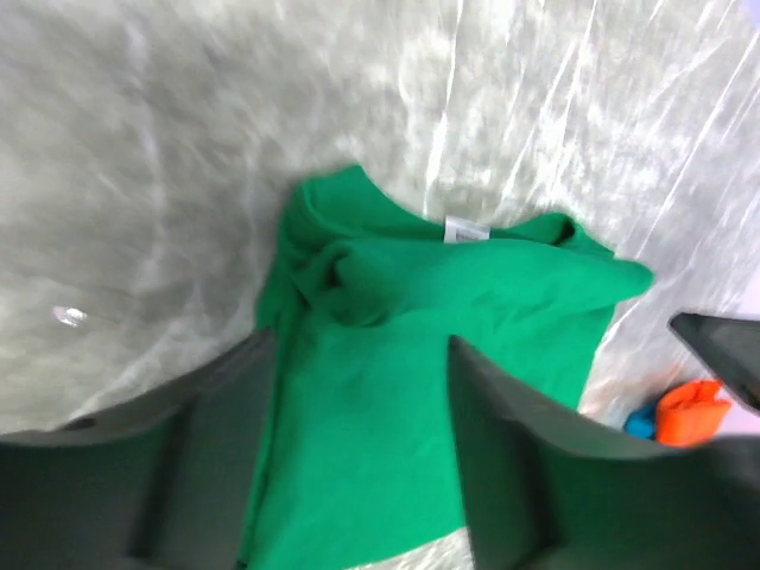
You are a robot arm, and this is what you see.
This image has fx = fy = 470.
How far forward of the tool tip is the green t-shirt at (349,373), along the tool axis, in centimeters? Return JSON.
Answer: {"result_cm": 2.7}
